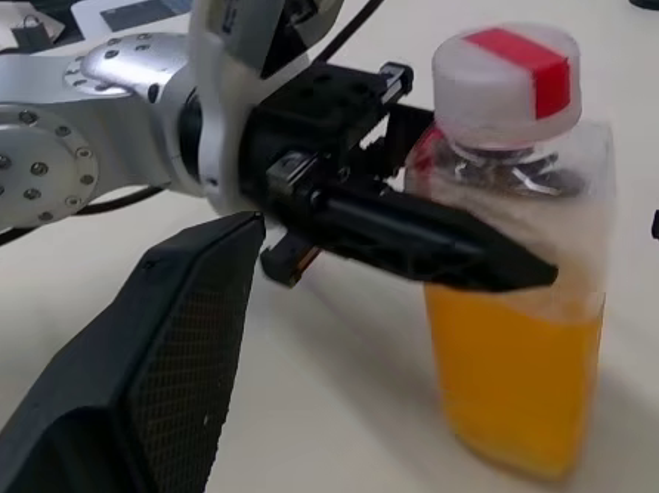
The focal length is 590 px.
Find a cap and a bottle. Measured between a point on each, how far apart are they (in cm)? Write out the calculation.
Cap: pixel (507, 89), depth ≈ 13.7 cm
Bottle: pixel (507, 152), depth ≈ 14.9 cm
Difference across the image ≈ 1.5 cm
Depth difference = 14.9 - 13.7 = 1.2 cm
Distance = √(difference across the image² + depth difference²) = √(1.5² + 1.2²) = 1.9 cm
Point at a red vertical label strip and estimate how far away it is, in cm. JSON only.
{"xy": [547, 67], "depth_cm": 13.7}
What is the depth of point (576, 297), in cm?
16.0
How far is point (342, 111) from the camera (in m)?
0.196
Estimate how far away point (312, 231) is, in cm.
17.9
